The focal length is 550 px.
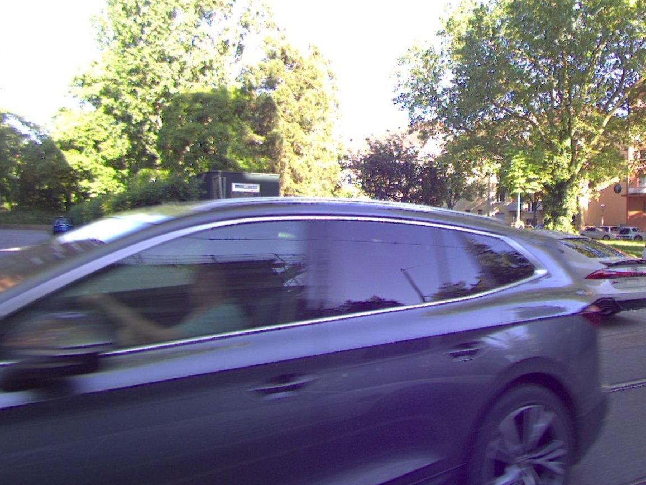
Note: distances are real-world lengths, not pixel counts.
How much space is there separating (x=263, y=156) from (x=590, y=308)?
36247 millimetres

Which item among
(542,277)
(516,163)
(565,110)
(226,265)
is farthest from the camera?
(565,110)

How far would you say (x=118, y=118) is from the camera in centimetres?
6205

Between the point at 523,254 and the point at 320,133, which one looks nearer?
the point at 523,254

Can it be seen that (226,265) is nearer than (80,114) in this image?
Yes

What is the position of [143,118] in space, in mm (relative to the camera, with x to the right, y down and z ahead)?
(-17599, -11820, 56697)

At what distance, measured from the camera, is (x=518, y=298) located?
286 cm

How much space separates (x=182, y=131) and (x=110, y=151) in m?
35.7

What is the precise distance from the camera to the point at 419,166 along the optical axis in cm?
5058

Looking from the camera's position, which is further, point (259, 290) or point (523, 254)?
point (259, 290)

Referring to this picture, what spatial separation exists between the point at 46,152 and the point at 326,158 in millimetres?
41725

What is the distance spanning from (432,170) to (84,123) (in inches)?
1795

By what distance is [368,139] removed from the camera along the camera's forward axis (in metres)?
47.8

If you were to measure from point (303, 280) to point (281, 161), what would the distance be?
39956 millimetres

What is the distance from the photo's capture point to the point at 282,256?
8.76 feet

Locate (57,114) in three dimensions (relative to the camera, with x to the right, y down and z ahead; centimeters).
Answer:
(-3224, -1514, 7143)

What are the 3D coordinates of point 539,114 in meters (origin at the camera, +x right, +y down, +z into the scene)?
(18.39, -10.50, 44.69)

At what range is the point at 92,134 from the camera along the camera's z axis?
74125 mm

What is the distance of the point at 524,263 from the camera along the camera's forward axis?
9.56 ft

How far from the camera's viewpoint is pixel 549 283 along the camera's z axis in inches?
116

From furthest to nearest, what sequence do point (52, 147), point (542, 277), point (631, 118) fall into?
point (52, 147)
point (631, 118)
point (542, 277)

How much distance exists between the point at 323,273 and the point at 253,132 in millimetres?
38076

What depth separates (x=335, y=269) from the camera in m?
2.71
